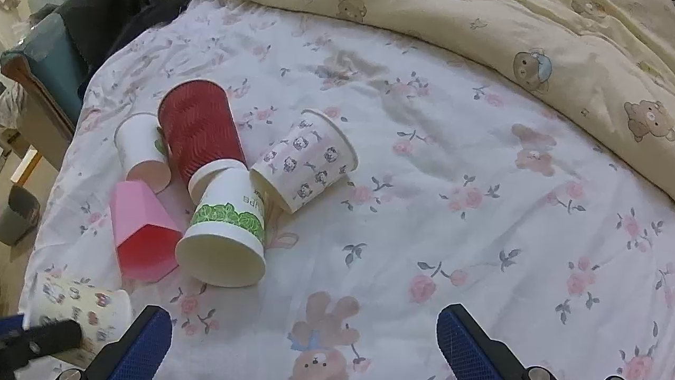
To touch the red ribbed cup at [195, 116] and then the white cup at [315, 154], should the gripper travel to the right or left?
right
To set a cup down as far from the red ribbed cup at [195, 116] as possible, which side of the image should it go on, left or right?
right
